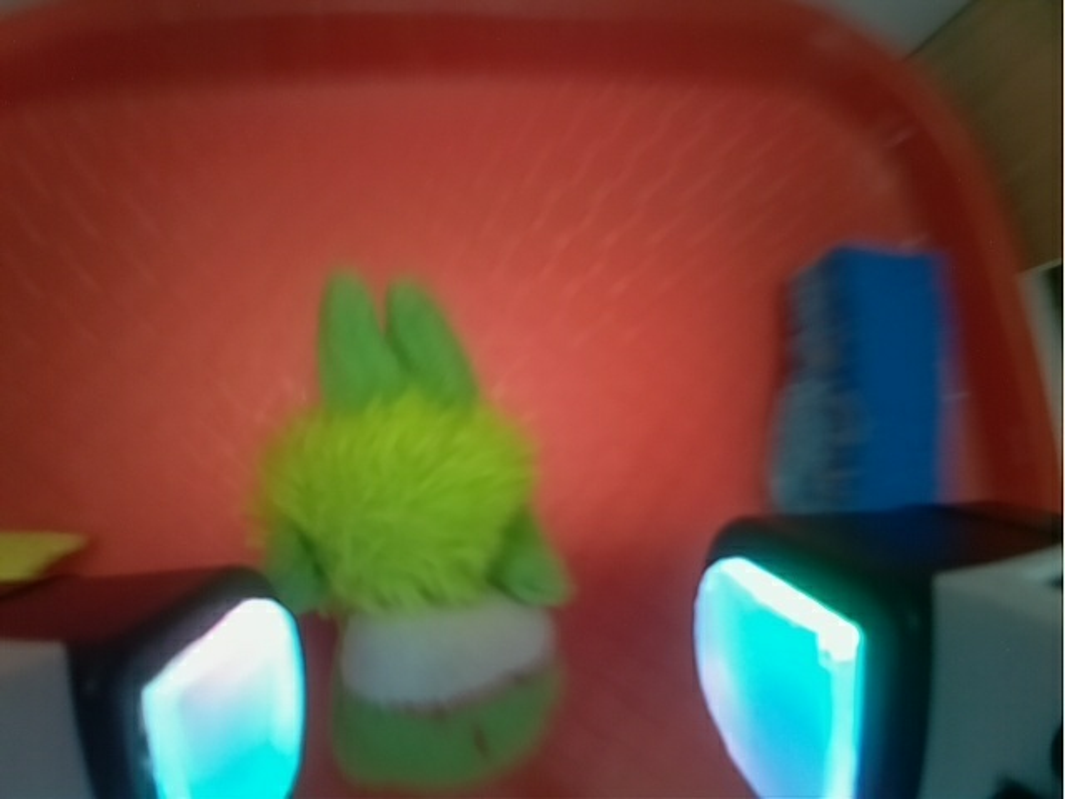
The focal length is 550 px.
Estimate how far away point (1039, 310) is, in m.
0.151
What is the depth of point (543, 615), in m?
0.079
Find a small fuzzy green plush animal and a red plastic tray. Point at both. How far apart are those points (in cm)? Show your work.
Small fuzzy green plush animal: pixel (401, 528), depth ≈ 7.2 cm
Red plastic tray: pixel (608, 178), depth ≈ 12.7 cm
Offset in the image plane ≈ 7.9 cm
Depth offset = 12.7 - 7.2 = 5.5 cm
Straight-line distance = √(offset in the image plane² + depth offset²) = √(7.9² + 5.5²) = 9.6 cm
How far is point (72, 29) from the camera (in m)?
0.101
